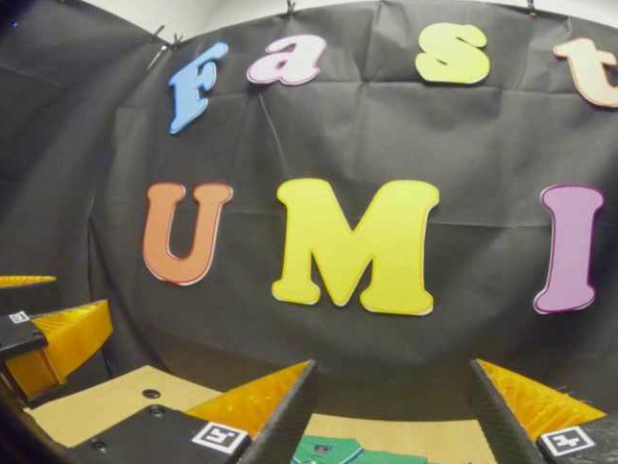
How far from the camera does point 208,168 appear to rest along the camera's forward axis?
792mm

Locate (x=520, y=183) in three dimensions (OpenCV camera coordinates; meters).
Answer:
(0.445, -0.121, 0.536)

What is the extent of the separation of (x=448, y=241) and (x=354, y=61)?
0.615m

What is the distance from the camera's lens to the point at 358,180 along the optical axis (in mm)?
660

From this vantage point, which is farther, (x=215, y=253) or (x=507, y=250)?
(x=215, y=253)

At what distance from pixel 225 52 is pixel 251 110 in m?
0.397

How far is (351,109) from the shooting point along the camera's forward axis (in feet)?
2.310

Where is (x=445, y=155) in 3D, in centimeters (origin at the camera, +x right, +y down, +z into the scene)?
(29.2, -19.5, 60.7)

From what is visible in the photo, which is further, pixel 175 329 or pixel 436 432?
pixel 175 329

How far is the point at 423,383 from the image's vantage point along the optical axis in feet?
1.851

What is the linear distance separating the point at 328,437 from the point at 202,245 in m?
0.597

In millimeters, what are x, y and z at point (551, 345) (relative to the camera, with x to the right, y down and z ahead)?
(506, 296, 472)

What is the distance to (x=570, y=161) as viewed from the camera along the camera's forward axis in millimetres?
489

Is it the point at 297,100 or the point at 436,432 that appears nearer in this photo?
the point at 436,432

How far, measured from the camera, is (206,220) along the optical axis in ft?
2.493

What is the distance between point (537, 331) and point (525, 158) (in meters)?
0.448

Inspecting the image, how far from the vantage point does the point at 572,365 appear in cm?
44.9

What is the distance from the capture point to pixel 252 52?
2.790 feet

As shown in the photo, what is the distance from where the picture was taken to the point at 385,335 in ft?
1.936

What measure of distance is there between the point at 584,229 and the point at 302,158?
0.667 metres

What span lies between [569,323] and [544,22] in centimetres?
107.2
